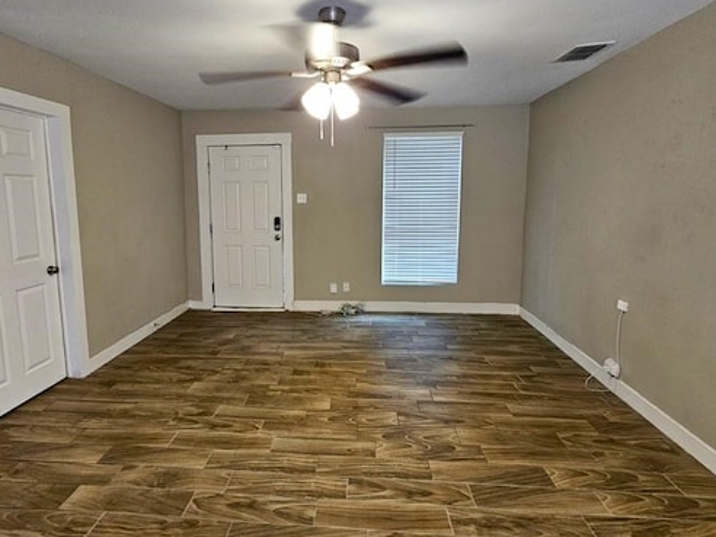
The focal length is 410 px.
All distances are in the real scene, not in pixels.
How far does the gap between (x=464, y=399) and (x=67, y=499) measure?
239 centimetres

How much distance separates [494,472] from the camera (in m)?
2.25

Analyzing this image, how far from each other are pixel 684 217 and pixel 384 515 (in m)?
2.33

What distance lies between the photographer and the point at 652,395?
276 cm

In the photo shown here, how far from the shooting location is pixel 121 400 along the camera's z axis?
2.84m

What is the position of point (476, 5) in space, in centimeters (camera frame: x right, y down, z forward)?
(62, -139, 209)

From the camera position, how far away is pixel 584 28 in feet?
8.11

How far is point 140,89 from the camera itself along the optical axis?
3.66m

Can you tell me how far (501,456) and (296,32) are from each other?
2736mm

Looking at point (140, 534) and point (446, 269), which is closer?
point (140, 534)

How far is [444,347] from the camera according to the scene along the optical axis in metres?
3.95

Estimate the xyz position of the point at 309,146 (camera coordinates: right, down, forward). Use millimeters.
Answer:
(-592, -1467, 4710)

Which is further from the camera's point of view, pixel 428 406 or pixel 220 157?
pixel 220 157

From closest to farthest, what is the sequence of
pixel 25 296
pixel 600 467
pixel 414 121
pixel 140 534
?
1. pixel 140 534
2. pixel 600 467
3. pixel 25 296
4. pixel 414 121

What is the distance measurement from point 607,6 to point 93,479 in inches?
144

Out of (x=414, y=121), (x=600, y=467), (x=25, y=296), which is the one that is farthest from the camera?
(x=414, y=121)

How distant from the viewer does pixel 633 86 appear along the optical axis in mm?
2835

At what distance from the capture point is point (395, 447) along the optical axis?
241 centimetres

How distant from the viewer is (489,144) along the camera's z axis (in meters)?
4.70

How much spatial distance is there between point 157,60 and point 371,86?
64.4 inches

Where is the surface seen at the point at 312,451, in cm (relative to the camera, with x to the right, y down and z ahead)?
(-27, 103, 235)

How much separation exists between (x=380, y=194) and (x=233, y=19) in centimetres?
287

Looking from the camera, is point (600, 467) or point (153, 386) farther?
point (153, 386)
